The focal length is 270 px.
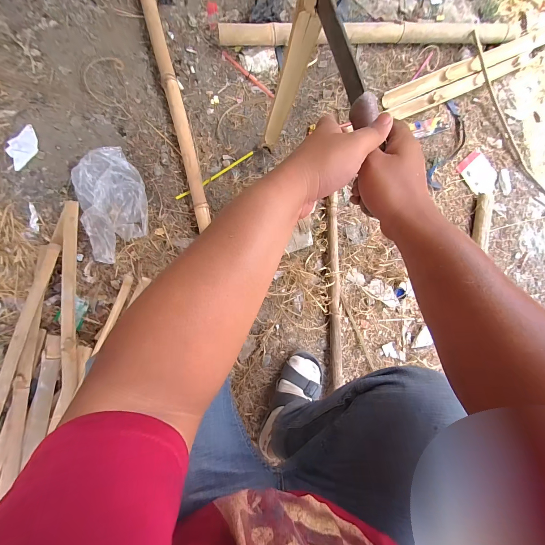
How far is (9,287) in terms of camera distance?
639 millimetres

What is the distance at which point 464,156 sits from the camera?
82.8 cm

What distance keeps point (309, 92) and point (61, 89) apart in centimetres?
63.4

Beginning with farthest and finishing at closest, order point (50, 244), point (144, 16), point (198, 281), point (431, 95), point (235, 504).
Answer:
point (431, 95) → point (144, 16) → point (50, 244) → point (235, 504) → point (198, 281)

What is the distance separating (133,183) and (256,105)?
39.7 centimetres

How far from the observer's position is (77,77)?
2.190ft

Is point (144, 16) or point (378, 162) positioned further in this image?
point (144, 16)

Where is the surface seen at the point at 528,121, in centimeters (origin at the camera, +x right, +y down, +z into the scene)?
(82.6, -48.6, 87.0)

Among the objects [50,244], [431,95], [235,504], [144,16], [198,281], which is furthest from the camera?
[431,95]

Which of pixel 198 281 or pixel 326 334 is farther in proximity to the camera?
pixel 326 334

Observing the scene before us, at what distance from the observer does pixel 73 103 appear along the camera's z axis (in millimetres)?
662

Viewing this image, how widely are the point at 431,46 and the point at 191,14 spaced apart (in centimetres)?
70.4

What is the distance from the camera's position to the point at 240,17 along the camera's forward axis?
750 millimetres

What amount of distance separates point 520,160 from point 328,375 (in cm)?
91.9

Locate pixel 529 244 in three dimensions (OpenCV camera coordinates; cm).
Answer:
(80.8, -8.7, 84.8)

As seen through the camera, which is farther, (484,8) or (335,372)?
(484,8)

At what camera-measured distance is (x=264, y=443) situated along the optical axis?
619 millimetres

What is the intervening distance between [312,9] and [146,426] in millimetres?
488

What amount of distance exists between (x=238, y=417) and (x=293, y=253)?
17.74 inches

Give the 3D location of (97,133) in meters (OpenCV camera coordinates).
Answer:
(-0.436, -0.346, 0.674)

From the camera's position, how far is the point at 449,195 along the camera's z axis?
0.82m

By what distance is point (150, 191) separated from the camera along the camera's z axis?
0.70 metres

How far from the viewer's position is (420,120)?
0.81 m
